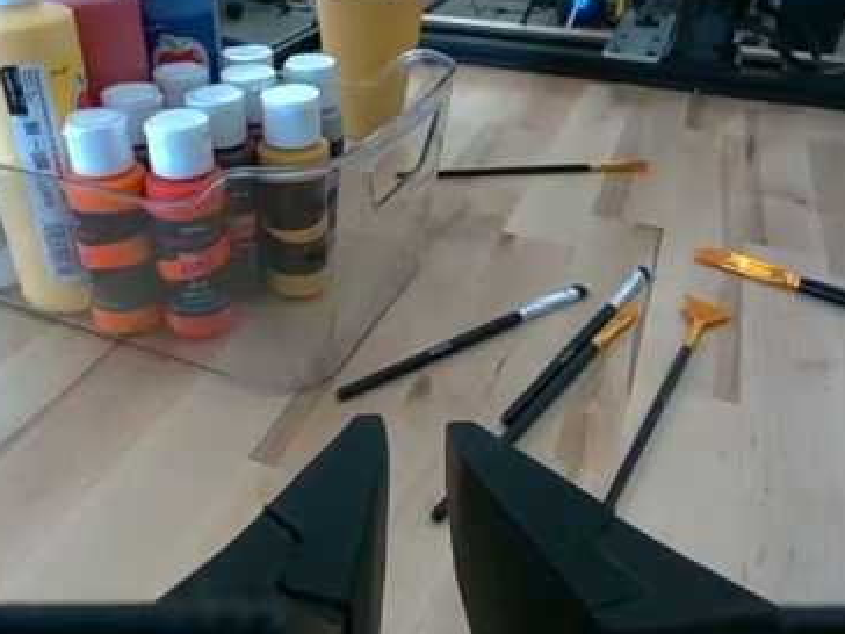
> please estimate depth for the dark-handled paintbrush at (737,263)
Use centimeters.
41.6
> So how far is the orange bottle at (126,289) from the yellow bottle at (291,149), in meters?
0.099
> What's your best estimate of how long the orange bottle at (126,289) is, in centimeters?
10.2
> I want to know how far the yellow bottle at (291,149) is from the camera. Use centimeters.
35.1
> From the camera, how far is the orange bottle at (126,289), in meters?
0.340
